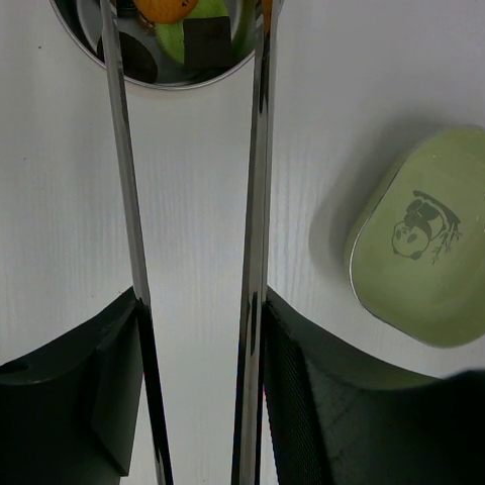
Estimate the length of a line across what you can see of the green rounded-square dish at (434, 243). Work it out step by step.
Real size ≈ 15.5 cm
Opposite edges: (431, 135), (431, 345)
Apparent size = 345 − 135 = 210 px
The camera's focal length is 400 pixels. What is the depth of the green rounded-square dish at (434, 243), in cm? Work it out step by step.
Distance from the camera = focal length × real size ÷ apparent size = 400 × 15.5 ÷ 210 = 29.5 cm
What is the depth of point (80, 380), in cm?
7.0
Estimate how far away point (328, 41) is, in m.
0.26
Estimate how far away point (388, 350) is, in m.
0.33
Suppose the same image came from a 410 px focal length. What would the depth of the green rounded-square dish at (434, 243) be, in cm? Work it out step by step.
Distance from the camera = focal length × real size ÷ apparent size = 410 × 15.5 ÷ 210 = 30.3 cm
